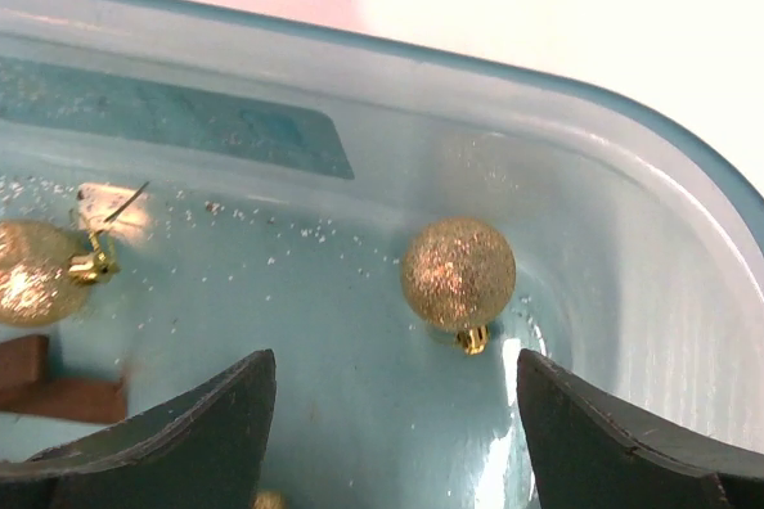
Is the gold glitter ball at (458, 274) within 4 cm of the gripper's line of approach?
yes

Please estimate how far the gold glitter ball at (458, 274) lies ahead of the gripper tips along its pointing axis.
roughly 0.025 m

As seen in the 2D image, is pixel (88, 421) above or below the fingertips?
below

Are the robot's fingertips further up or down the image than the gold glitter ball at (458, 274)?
down

